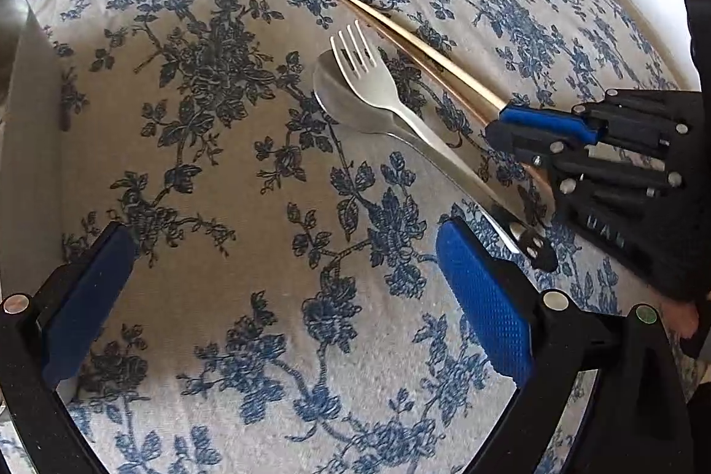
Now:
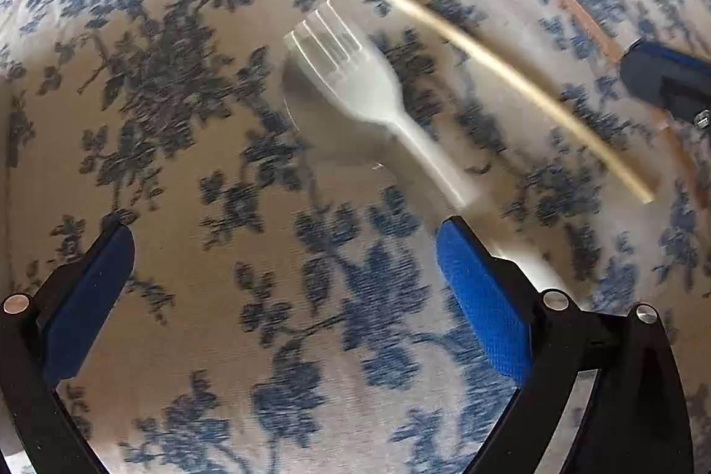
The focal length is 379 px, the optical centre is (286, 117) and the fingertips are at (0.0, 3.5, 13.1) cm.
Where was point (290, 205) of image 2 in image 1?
[325, 162]
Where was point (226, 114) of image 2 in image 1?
[270, 97]
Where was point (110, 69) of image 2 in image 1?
[164, 55]
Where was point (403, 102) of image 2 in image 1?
[399, 97]
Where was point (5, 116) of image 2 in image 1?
[57, 87]
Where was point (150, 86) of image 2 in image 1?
[204, 71]
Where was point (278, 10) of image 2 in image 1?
[305, 25]
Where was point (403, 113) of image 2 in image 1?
[401, 104]
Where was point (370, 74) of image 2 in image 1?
[377, 77]
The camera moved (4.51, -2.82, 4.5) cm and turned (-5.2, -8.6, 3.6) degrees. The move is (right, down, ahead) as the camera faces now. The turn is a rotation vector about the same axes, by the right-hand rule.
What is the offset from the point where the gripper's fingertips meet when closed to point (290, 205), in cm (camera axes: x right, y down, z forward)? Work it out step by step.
In image 1: (325, 162)
Lens distortion: small
Without the rotation = (325, 162) rotated by (5.2, 8.6, -3.6) degrees = (385, 124)
Shift in x = 385 - 290 = 95 px
Pixels from centre = 385 - 286 = 99 px
Depth = (focal length * move right - pixels from centre * move ahead) / shift = (379 * 4.51 - 99 * 4.5) / 95 = (1709.29 - 445.5) / 95 = 1263.79 / 95 = 13.3 cm
Right of the camera = (x - centre x) * depth / focal length = (290 - 286) * 13.3 / 379 = 0.1 cm
Down from the camera = (y - centre y) * depth / focal length = (205 - 117) * 13.3 / 379 = 3.1 cm
From the fingertips = (right, down, depth) - fingertips = (0.1, 3.1, 13.3) - (0.0, 3.5, 13.1) = (0.1, -0.4, 0.2) cm
Would closing now pinch that exact spot? yes
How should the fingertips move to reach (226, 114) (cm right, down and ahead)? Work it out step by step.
In image 1: (270, 97)
Lens distortion: small
Without the rotation = (270, 97) rotated by (5.2, 8.6, -3.6) degrees = (325, 61)
Shift in x = 325 - 226 = 99 px
Pixels from centre = 325 - 286 = 39 px
Depth = (focal length * move right - pixels from centre * move ahead) / shift = (379 * 4.51 - 39 * 4.5) / 99 = (1709.29 - 175.5) / 99 = 1533.79 / 99 = 15.5 cm
Right of the camera = (x - centre x) * depth / focal length = (226 - 286) * 15.5 / 379 = -2.5 cm
Down from the camera = (y - centre y) * depth / focal length = (114 - 117) * 15.5 / 379 = -0.1 cm
From the fingertips = (right, down, depth) - fingertips = (-2.5, -0.1, 15.5) - (0.0, 3.5, 13.1) = (-2.5, -3.6, 2.4) cm
Would closing now pinch that exact spot? no
